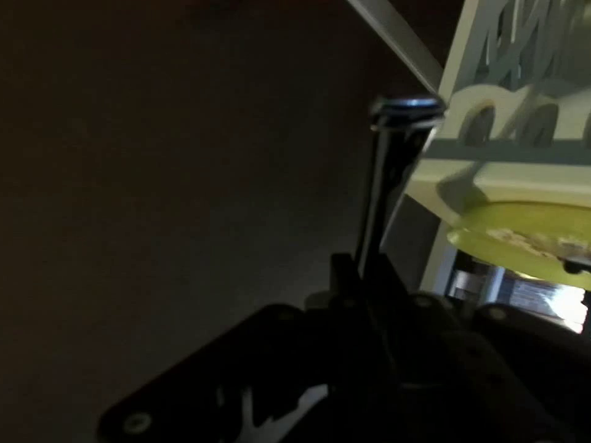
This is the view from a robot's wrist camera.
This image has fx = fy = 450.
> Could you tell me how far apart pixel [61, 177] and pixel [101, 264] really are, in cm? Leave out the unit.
9.8
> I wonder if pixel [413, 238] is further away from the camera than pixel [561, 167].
yes
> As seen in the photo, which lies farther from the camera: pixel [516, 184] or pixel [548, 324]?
pixel [516, 184]
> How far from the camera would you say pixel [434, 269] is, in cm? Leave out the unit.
119.4
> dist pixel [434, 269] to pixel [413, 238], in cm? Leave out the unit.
11.1
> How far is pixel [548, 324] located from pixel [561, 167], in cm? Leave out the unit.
17.5
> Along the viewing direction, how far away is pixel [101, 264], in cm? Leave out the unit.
46.7
